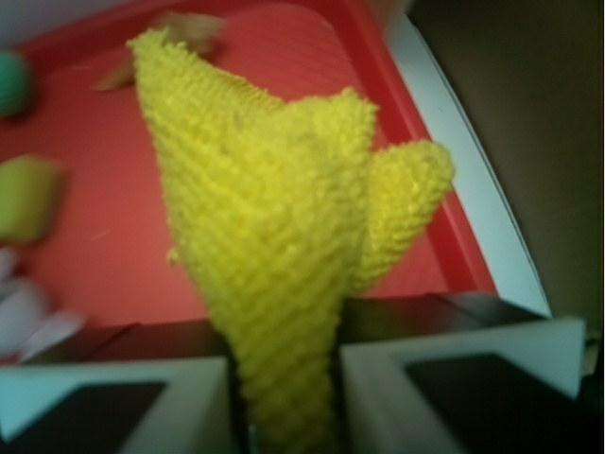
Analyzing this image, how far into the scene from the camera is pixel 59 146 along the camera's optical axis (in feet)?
0.580

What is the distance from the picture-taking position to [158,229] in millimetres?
172

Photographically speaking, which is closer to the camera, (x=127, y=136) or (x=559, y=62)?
(x=559, y=62)

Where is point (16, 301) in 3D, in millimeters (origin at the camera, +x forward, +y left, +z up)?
(140, 131, -34)

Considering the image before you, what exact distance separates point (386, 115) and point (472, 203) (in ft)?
0.251

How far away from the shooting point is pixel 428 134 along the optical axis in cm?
17.1

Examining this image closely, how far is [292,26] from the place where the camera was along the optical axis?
19.8cm

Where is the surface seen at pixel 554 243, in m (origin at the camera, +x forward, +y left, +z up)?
(0.168, -0.153, -0.007)

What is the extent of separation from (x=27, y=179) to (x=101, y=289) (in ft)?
0.227

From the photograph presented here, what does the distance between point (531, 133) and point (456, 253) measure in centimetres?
8.1

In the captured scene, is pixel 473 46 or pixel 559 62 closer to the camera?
pixel 559 62

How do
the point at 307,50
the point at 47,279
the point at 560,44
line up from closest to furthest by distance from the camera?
the point at 560,44 → the point at 47,279 → the point at 307,50

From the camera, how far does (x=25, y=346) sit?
5.54 inches

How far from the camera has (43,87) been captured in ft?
0.598

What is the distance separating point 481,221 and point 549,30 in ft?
0.353

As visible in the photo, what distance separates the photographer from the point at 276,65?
7.57 inches

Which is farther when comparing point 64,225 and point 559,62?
point 64,225

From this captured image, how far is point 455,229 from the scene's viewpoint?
0.531 feet

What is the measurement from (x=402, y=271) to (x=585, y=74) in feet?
0.426

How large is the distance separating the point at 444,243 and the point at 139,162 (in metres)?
0.178

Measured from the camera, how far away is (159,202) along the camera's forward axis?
175mm

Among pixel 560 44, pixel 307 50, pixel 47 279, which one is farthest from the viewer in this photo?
pixel 307 50

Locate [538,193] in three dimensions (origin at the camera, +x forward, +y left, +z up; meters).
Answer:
(0.170, -0.145, 0.022)
